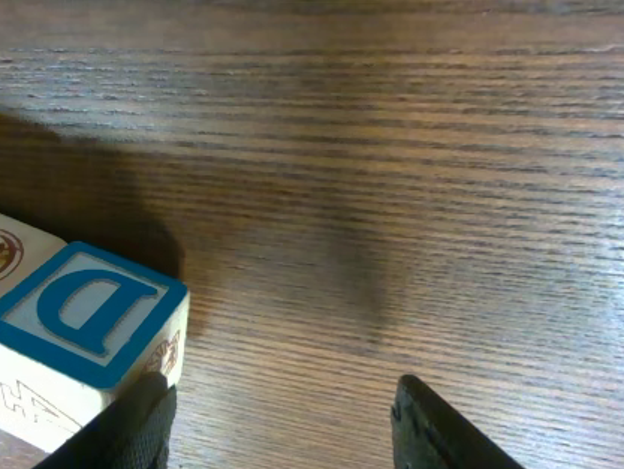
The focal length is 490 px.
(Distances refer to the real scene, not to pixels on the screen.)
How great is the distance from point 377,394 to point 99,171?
0.080 meters

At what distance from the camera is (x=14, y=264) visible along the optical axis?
9.6 cm

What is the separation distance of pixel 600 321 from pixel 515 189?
0.031 m

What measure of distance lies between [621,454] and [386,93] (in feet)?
0.301

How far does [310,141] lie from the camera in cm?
8.6

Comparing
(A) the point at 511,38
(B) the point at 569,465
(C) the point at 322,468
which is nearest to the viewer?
(A) the point at 511,38

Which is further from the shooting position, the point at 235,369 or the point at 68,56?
the point at 235,369

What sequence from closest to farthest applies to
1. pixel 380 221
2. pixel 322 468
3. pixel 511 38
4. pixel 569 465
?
pixel 511 38 → pixel 380 221 → pixel 569 465 → pixel 322 468

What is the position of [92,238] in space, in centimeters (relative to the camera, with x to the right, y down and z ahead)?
(-5.1, 0.1, 11.0)

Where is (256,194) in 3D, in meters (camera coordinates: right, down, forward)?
(-0.011, -0.008, 0.094)

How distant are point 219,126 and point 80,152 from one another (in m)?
0.033

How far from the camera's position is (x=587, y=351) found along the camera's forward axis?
0.315 feet

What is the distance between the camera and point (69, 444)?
6.3cm

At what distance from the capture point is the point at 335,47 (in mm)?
76

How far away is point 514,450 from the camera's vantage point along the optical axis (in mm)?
114

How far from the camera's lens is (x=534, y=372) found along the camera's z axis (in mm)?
101

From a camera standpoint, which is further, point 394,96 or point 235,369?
point 235,369

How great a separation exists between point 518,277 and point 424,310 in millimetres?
19

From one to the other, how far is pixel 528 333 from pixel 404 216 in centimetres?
3.4

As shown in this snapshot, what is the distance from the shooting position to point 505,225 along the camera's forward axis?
0.086 meters

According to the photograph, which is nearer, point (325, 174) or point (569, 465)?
point (325, 174)

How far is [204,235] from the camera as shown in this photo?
102 millimetres

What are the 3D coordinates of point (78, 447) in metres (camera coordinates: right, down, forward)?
(-0.031, 0.028, 0.063)
